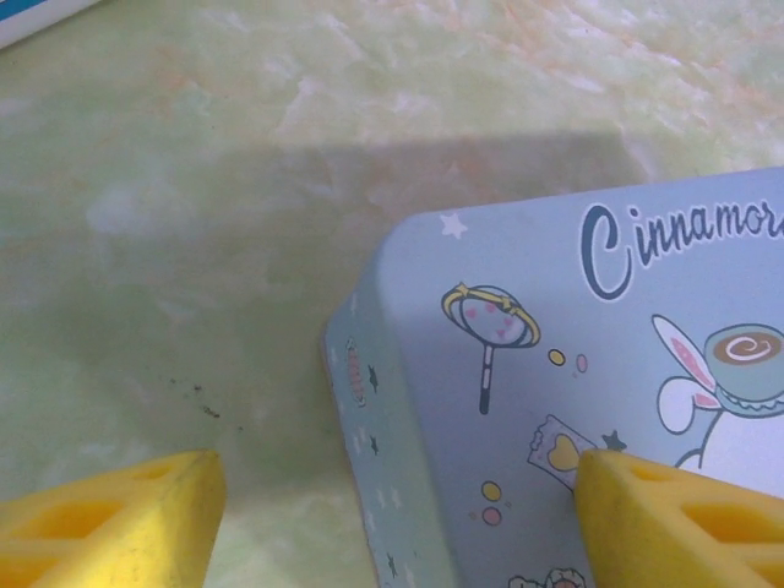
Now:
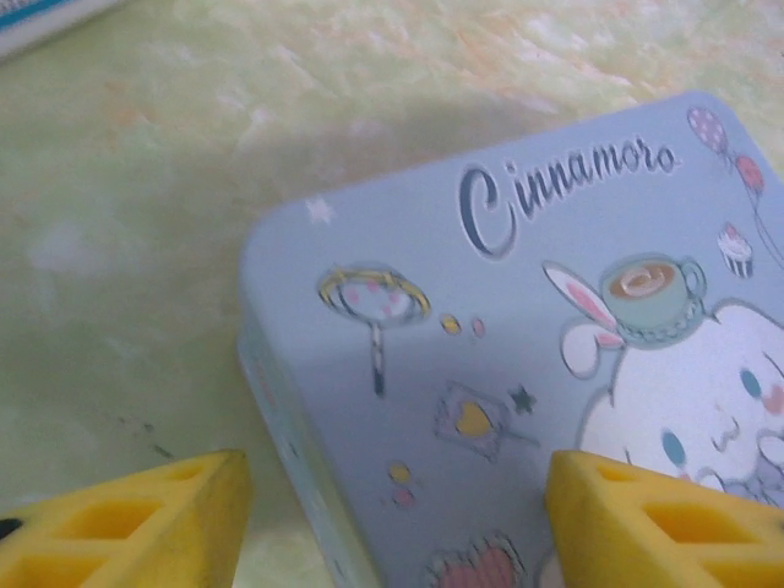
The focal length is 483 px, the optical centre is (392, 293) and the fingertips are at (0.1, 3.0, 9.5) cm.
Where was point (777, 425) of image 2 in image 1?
out of view
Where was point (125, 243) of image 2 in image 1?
[178, 209]
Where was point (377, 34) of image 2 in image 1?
[425, 4]
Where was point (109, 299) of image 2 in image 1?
[162, 263]
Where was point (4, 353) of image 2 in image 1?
[64, 309]
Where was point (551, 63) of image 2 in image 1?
[600, 39]
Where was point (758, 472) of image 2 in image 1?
out of view
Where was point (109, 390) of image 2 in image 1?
[161, 351]
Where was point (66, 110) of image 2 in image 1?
[120, 74]
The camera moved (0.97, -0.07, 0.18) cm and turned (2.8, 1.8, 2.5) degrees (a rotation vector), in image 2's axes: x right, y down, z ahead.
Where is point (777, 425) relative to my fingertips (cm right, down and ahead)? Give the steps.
Match in image 1: out of view, so can't triangulate
Estimated depth ≈ 12.1 cm
Right of the camera ≈ 9.8 cm
Down from the camera ≈ 3.4 cm
From the fingertips = (right, down, depth) - fingertips = (9.8, 3.4, 12.1) - (0.1, 3.0, 9.5) = (9.7, 0.4, 2.6) cm
Between the fingers? no
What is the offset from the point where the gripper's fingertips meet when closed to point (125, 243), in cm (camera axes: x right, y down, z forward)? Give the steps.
Match in image 1: (178, 209)
Lens distortion: small
Corrected for the turn = (178, 209) rotated by (-2.8, -1.8, -2.5) degrees = (158, 242)
Parallax in x = 158 - 125 = 33 px
Pixels from centre = 158 - 392 = -234 px
Depth = (focal length · move right - pixels from centre · move ahead) / parallax = (483 · 0.97 - (-234) · 0.18) / 33 = (468.51 - (-42.12)) / 33 = 510.63 / 33 = 15.5 cm
Right of the camera = (x - centre x) · depth / focal length = (125 - 392) · 15.5 / 483 = -8.6 cm
Down from the camera = (y - centre y) · depth / focal length = (243 - 293) · 15.5 / 483 = -1.6 cm
From the fingertips = (right, down, depth) - fingertips = (-8.6, -1.6, 15.5) - (0.1, 3.0, 9.5) = (-8.7, -4.6, 6.0) cm
Between the fingers? no
